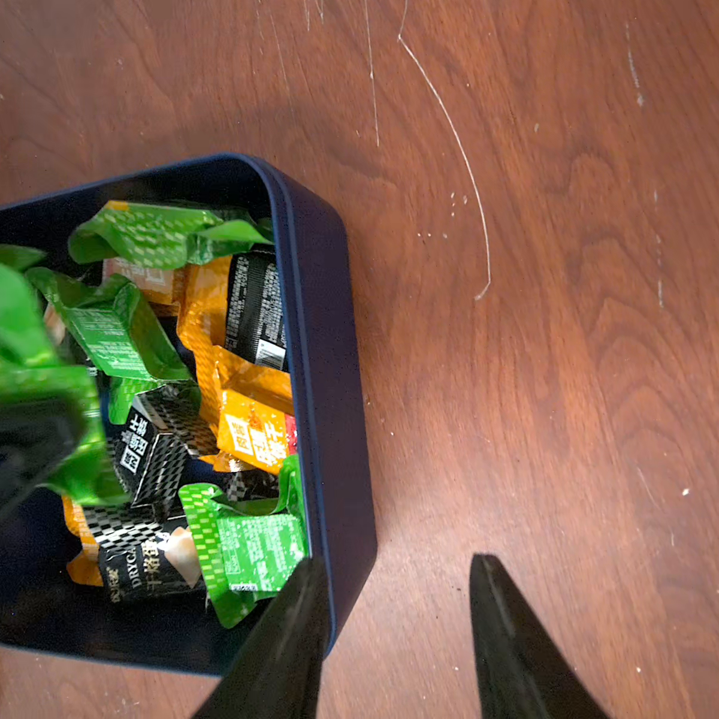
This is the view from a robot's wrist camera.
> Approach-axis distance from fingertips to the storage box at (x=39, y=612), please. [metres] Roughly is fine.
0.06 metres.
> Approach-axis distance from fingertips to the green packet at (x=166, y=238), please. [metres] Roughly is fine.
0.11 metres.
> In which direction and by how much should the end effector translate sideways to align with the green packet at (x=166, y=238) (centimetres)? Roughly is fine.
10 centimetres to the left.
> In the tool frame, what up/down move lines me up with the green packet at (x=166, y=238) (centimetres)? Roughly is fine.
5 centimetres up.
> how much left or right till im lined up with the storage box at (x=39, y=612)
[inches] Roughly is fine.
7 inches to the left.
